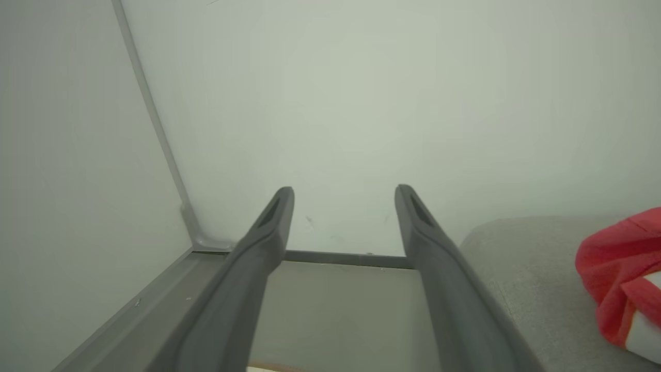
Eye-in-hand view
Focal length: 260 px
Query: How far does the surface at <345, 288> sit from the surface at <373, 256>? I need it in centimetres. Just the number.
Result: 14.4
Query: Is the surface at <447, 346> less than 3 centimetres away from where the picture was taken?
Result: No
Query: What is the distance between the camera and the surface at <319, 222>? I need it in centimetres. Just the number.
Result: 89.0
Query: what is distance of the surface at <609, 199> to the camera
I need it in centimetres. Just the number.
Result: 62.4
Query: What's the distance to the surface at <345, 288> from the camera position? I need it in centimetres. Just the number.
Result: 82.5
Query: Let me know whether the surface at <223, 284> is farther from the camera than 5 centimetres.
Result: Yes
